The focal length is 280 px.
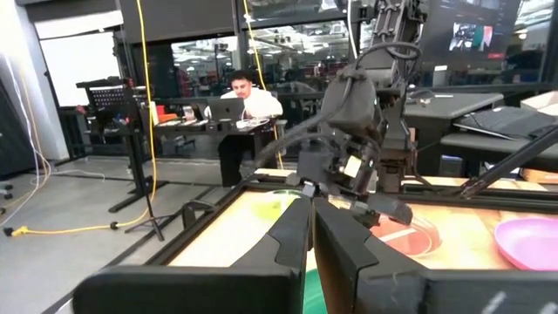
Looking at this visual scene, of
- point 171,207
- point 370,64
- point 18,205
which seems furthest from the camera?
point 18,205

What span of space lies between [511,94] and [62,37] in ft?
17.571

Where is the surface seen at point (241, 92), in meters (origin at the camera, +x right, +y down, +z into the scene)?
(-0.363, -0.610, 2.537)

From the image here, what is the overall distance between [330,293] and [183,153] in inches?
159.88

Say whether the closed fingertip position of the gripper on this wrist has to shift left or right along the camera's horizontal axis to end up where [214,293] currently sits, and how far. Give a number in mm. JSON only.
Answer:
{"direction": "left", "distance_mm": 19}

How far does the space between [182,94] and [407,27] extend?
356.6 cm

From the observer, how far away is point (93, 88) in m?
2.230

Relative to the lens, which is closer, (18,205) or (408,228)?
(408,228)

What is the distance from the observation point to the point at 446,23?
2.711ft

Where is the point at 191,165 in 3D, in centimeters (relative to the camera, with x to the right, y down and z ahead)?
(-120.6, 7.1, 377.4)

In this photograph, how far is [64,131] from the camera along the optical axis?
4148 millimetres

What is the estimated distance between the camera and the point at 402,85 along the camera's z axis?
0.421m

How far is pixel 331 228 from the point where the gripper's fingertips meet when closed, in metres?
0.031

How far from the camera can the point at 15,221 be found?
102.65 inches

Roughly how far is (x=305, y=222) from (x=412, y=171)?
0.615 m

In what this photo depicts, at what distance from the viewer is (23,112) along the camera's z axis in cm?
376.6

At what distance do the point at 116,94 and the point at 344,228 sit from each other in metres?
2.537

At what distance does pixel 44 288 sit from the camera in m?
1.709

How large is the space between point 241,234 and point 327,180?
246 mm

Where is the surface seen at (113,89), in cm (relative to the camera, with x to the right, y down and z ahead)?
(-130.2, -54.8, 217.3)

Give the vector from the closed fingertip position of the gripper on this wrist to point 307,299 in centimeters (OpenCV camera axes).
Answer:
(2.4, 16.6, 26.2)

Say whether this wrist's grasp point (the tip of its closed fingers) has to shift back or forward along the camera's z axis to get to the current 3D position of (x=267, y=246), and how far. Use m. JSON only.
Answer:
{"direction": "back", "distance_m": 0.043}

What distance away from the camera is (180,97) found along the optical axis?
366.9cm

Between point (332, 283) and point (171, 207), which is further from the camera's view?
point (171, 207)

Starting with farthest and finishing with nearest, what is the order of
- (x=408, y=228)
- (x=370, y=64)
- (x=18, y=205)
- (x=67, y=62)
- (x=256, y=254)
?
(x=67, y=62) → (x=18, y=205) → (x=408, y=228) → (x=370, y=64) → (x=256, y=254)

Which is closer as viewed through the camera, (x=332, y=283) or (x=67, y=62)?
(x=332, y=283)

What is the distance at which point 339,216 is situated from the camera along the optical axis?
0.086 meters
